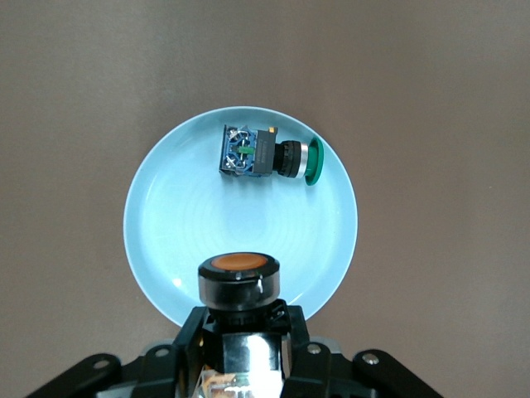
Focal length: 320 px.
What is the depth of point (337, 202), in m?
0.27
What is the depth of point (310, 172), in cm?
25.4
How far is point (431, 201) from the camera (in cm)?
30.3
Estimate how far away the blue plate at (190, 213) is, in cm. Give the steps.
True size ≈ 18.1 cm
Edge pixels: (124, 221), (355, 207)
Apparent size = √((355 - 124)² + (221 - 207)²) = 231 px
Depth = focal length · true size / apparent size = 320 · 18.1 / 231 = 25.1 cm
